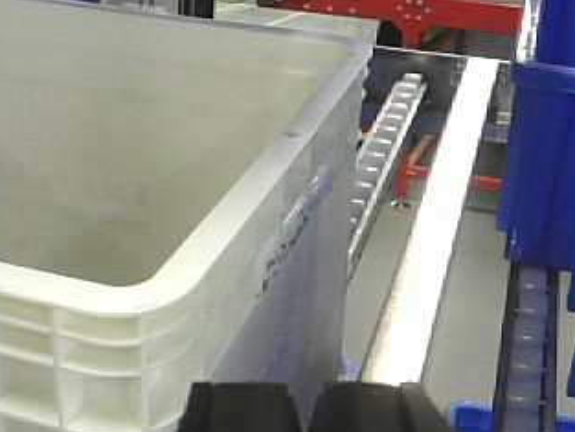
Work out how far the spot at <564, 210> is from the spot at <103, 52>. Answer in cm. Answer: about 38.2 cm
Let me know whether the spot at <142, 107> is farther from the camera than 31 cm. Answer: yes
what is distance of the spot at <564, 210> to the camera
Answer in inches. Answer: about 28.3 in
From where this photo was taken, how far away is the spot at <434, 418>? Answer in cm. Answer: about 10.9 cm
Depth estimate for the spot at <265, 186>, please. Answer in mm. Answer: about 352 mm
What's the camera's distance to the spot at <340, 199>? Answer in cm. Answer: about 49.9 cm
